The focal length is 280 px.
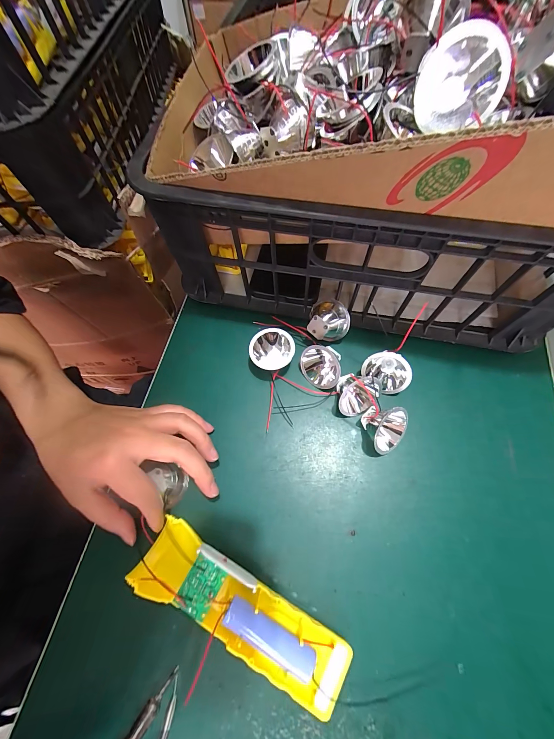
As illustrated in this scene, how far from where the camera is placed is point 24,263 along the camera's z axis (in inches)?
13.92

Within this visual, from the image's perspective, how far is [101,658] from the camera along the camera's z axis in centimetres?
21.9

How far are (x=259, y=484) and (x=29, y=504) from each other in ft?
0.73

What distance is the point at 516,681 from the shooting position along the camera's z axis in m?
0.20

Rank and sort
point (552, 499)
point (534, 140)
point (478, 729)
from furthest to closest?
1. point (552, 499)
2. point (478, 729)
3. point (534, 140)

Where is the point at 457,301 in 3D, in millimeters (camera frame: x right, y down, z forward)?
(190, -72, 299)

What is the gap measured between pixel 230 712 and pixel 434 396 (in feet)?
0.96

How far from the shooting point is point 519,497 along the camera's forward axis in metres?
0.24

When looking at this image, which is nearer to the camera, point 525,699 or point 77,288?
point 525,699

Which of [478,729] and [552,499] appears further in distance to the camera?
[552,499]

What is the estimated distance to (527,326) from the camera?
0.27 meters

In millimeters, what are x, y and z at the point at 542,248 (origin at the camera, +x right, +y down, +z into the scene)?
(177, -81, 189)

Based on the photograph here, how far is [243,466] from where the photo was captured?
0.26 meters

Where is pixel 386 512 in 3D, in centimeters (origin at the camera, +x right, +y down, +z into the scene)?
(9.4, 12.3, 24.4)

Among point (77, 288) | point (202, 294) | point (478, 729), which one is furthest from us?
point (77, 288)

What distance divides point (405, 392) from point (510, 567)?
0.510 feet

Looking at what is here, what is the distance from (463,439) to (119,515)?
30.7cm

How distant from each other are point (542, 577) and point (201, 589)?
261 millimetres

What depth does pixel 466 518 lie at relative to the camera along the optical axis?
23.8cm

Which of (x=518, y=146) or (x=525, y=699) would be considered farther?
(x=525, y=699)

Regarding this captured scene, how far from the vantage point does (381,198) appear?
0.19m

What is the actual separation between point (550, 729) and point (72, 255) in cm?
58.7

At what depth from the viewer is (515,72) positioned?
0.14 meters
